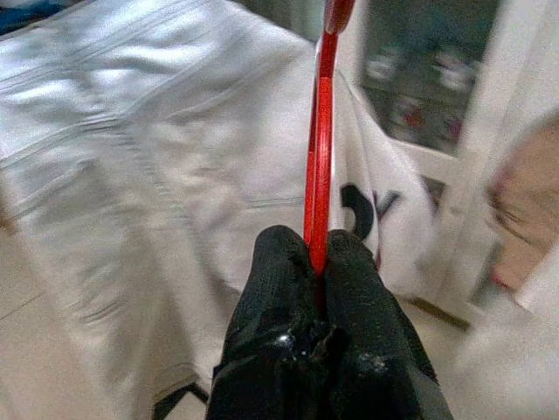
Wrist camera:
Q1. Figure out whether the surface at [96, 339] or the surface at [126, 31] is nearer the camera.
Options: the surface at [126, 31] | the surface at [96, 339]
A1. the surface at [126, 31]

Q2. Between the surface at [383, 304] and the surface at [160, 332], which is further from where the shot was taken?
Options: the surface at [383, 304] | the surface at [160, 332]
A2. the surface at [160, 332]

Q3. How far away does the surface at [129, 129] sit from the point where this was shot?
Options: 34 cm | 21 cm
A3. 34 cm

